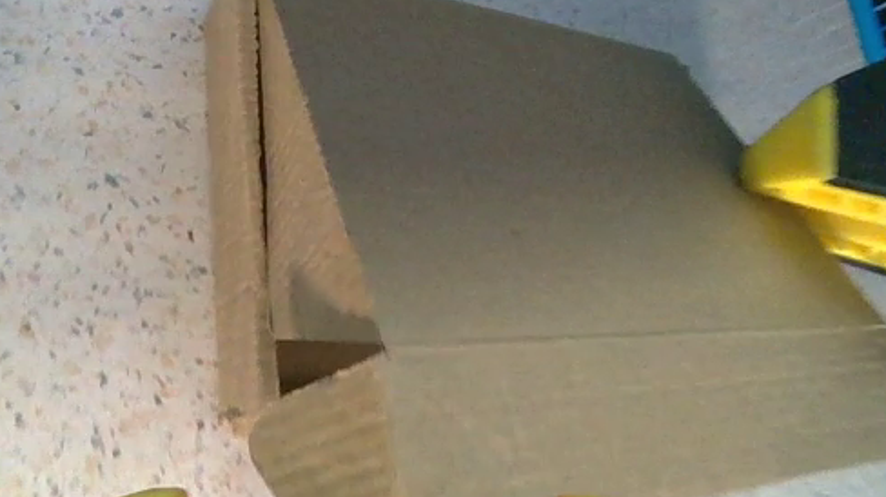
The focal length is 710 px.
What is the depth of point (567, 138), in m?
0.222
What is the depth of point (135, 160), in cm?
22.4
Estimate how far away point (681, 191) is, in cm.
23.0
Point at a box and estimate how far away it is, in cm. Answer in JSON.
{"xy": [509, 292], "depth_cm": 16.4}
